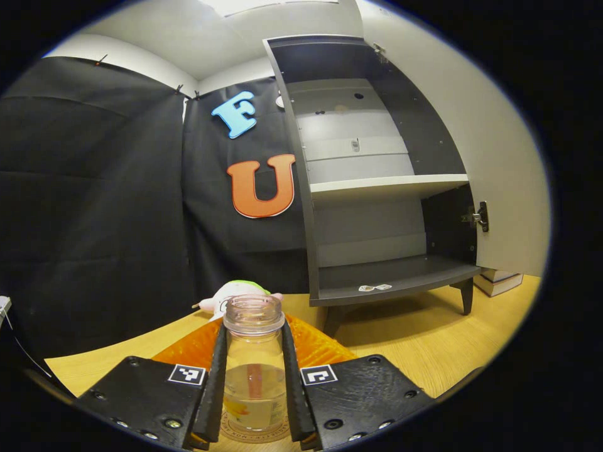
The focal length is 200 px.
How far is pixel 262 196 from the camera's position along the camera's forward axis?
79.0 cm

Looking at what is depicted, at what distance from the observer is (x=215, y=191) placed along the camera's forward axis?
817 mm

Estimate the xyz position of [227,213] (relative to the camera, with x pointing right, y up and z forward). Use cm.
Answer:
(-31.4, 6.3, 80.9)

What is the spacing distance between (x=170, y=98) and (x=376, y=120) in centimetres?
110.0

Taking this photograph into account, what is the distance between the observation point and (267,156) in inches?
32.04

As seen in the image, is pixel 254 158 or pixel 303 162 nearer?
pixel 303 162

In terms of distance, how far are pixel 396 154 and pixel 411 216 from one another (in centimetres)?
22.9

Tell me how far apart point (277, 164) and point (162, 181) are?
526 mm

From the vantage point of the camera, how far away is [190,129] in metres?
0.855

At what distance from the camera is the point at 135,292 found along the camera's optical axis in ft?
1.800

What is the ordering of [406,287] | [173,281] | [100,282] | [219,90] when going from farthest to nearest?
[219,90]
[173,281]
[100,282]
[406,287]

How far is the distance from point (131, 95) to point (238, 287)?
3.715 ft

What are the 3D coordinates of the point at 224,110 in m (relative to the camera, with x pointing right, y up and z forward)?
(-0.385, 0.736, 0.881)

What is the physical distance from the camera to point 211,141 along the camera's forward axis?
85.9 centimetres

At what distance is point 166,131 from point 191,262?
0.778 m

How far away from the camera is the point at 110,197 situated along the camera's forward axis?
509mm

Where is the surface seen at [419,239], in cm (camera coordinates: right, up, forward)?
(35.0, -4.3, 51.9)

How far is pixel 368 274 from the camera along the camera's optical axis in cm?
41.5

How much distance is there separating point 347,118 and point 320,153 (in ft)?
0.631

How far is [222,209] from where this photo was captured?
811 mm

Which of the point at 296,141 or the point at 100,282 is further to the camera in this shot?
the point at 100,282

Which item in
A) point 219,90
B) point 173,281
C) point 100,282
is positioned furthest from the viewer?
point 219,90

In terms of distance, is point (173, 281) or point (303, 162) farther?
point (173, 281)
